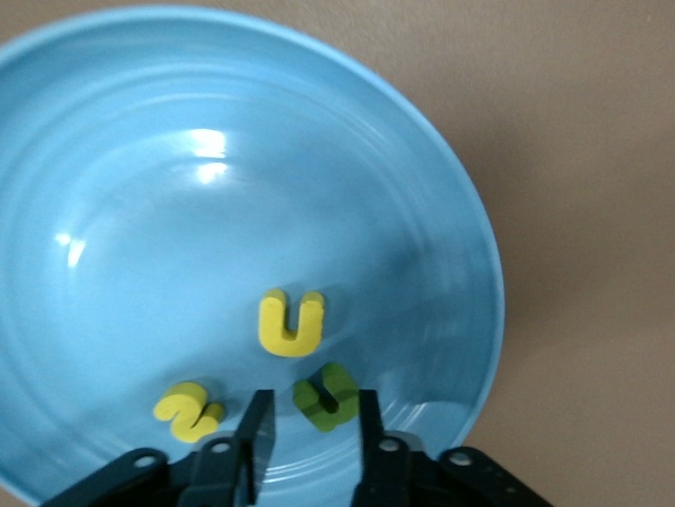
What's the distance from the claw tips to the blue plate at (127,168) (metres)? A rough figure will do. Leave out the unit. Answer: 0.11
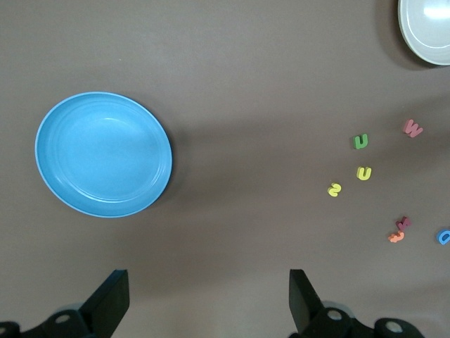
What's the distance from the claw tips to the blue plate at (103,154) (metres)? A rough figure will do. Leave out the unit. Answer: 0.34
